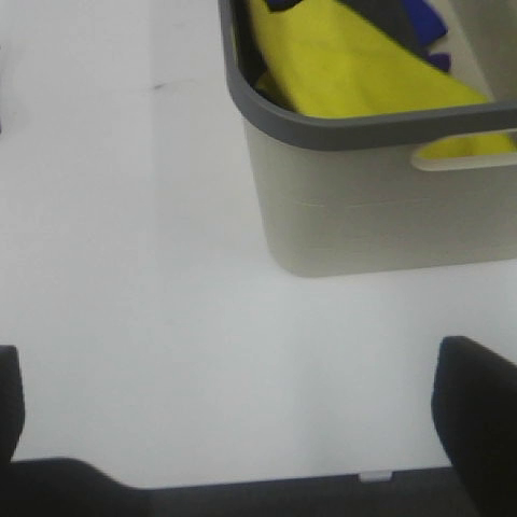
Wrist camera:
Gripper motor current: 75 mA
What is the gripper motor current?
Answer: The gripper motor current is 75 mA.
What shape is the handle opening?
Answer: A long, rounded slot
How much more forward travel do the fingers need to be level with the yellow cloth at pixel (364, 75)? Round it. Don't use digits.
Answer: thirteen inches
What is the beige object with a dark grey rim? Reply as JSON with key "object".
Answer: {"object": "basket"}
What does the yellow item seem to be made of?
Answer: It seems to be made of fabric.
